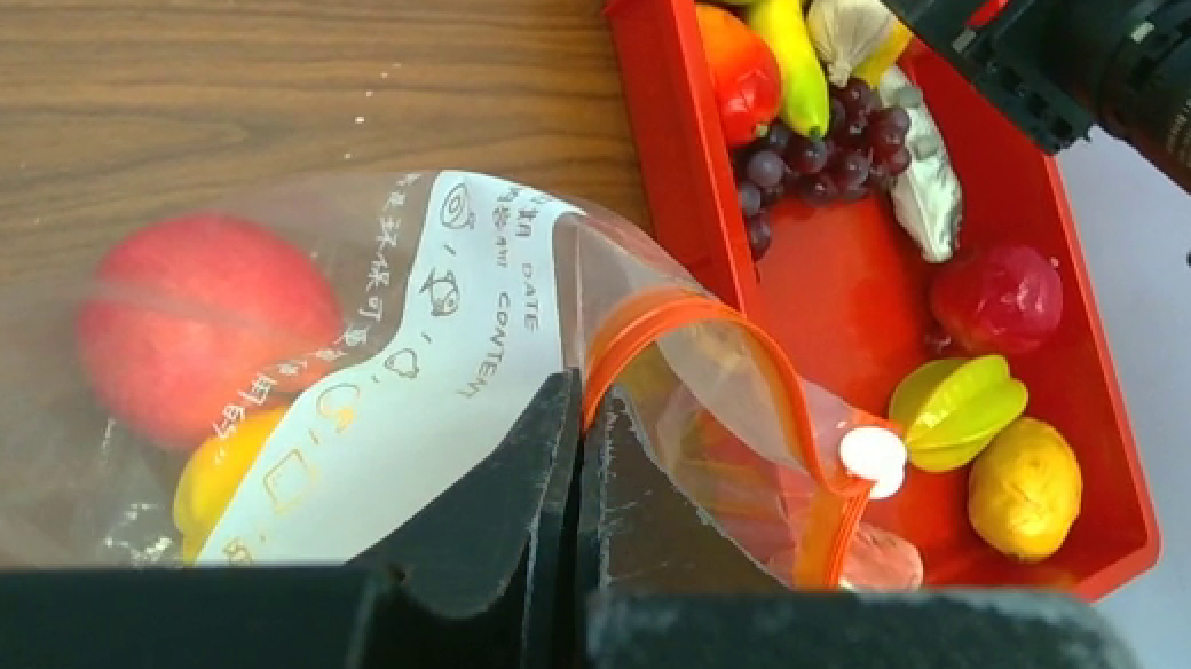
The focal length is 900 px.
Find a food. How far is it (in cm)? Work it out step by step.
Position in the image: (997, 296)
Opposite edges: (931, 298), (1061, 298)
Size in the image = 1061 - 931 = 130 px
Physical size ~ 7.4 cm
Depth = focal length * physical size / size in the image = 900 * 7.4 / 130 = 51.2 cm
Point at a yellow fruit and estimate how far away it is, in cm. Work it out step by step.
Position in the image: (1027, 473)
Opposite edges: (994, 548), (1058, 431)
Size in the image = sqrt((1058 - 994)**2 + (548 - 431)**2) = 133 px
Physical size ~ 8.1 cm
Depth = focal length * physical size / size in the image = 900 * 8.1 / 133 = 54.8 cm
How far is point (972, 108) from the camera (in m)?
0.60
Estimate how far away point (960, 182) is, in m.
0.61
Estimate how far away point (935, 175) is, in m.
0.55
